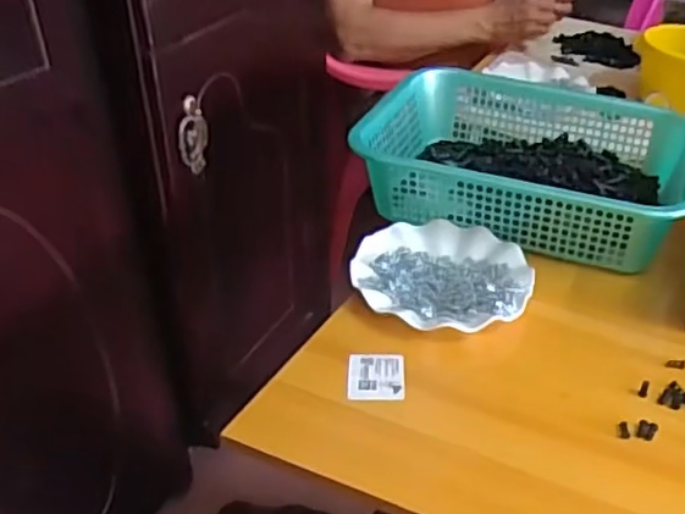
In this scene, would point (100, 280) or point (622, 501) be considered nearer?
point (622, 501)

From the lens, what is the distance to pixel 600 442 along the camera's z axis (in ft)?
1.935

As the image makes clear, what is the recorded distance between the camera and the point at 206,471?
1157 millimetres

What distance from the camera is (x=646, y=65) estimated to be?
3.680 feet

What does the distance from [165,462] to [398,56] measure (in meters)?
0.774

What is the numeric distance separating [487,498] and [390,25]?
0.965 metres

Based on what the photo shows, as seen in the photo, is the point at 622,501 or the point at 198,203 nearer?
the point at 622,501

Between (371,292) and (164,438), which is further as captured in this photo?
(164,438)

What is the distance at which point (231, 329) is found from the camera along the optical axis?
113.8 centimetres

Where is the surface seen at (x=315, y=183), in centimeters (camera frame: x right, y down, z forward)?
(-3.6, -11.6, 124.6)

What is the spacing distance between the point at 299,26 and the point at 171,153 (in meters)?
0.290

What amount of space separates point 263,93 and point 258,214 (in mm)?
166

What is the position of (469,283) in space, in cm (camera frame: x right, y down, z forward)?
(13.2, 2.8, 74.8)

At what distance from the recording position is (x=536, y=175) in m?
0.893

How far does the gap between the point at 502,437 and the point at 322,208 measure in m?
0.742

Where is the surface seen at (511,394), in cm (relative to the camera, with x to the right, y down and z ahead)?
(15.2, 12.4, 64.3)

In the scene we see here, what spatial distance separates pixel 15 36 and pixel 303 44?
0.446m

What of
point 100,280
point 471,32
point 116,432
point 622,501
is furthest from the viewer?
point 471,32

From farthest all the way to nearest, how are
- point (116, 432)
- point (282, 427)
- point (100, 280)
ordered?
point (116, 432) → point (100, 280) → point (282, 427)

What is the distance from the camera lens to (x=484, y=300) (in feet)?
2.349

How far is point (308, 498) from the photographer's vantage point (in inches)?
44.20

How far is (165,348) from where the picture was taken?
102.7 centimetres

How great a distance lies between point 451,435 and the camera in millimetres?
610
